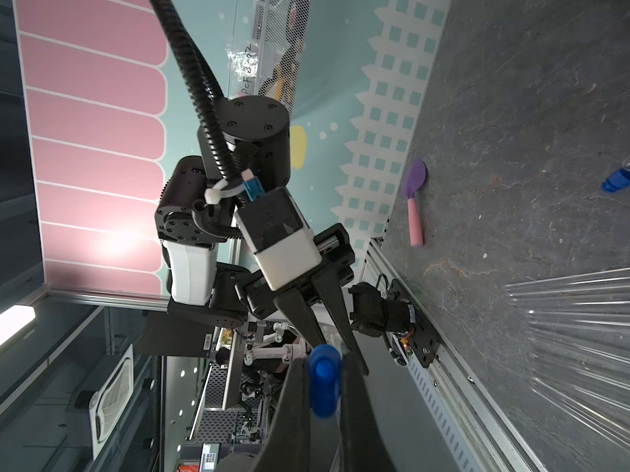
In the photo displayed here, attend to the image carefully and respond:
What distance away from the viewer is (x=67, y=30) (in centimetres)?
57.9

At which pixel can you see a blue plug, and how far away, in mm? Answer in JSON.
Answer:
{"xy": [618, 180], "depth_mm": 241}

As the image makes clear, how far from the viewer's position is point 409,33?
65.5 cm

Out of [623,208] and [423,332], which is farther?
[423,332]

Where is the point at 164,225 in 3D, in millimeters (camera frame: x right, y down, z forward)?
(-146, -10, 261)

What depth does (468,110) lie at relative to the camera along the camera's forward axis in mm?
472

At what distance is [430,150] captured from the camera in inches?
22.74

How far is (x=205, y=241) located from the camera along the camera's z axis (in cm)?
27.4

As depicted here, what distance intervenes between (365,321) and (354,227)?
36.6 centimetres

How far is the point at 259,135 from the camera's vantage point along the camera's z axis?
0.205 metres

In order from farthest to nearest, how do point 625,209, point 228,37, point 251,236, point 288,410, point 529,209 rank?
point 228,37 → point 529,209 → point 625,209 → point 251,236 → point 288,410

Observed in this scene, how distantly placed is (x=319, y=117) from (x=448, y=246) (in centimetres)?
44.7

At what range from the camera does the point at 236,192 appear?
16.5 cm

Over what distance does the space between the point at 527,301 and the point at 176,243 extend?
42.0 cm

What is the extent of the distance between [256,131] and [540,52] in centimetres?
41.0

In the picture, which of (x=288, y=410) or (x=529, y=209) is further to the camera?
(x=529, y=209)

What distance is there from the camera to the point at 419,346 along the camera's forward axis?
517 mm

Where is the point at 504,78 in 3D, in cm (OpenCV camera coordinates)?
(29.8, -23.1, 40.1)
